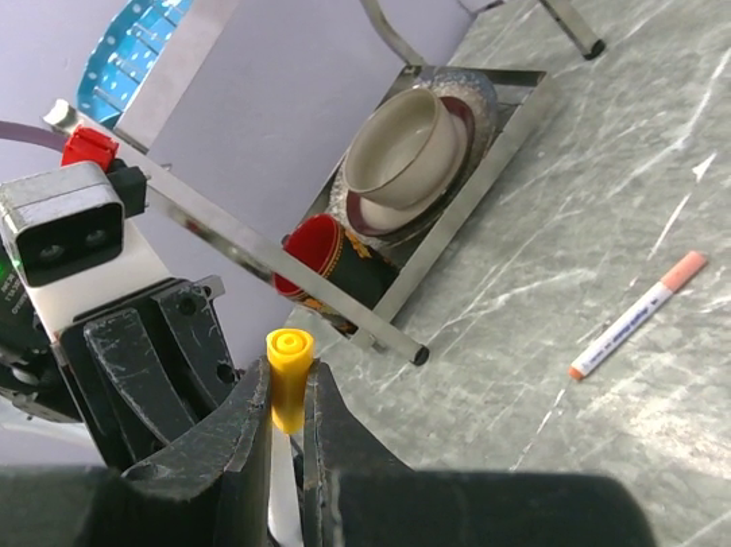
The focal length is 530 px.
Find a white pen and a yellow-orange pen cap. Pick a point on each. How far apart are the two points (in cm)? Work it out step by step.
White pen: pixel (693, 262), depth ≈ 37.4 cm
Yellow-orange pen cap: pixel (289, 344), depth ≈ 13.6 cm
Offset in the image plane ≈ 28.2 cm
Depth offset = 37.4 − 13.6 = 23.8 cm
Total distance = √(offset in the image plane² + depth offset²) = √(28.2² + 23.8²) = 36.9 cm
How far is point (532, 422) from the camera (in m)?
0.424
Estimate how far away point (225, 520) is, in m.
0.052
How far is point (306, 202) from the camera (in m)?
0.869
